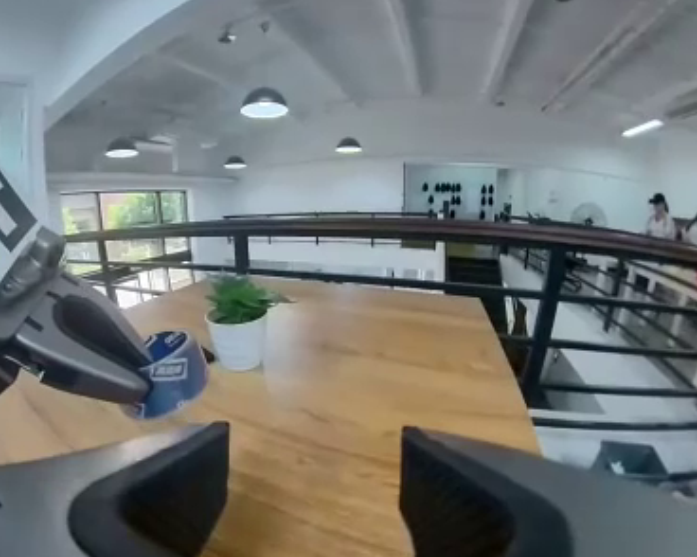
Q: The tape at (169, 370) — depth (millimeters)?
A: 189 millimeters
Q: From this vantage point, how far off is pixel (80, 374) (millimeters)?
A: 128 millimeters
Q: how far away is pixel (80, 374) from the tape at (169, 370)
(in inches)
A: 2.7 inches
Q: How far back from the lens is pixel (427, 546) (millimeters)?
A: 64 millimeters
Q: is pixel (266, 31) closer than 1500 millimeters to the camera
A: no
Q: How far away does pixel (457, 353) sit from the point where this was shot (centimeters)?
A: 54.6 centimeters
